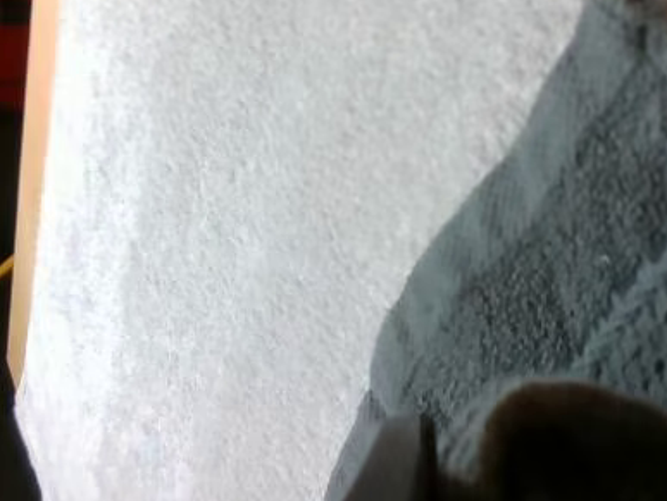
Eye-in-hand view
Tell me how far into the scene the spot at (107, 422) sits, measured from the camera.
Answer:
23.5 inches.
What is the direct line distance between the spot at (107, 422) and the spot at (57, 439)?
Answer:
5.3 inches.
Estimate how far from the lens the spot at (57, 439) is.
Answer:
28.1 inches.
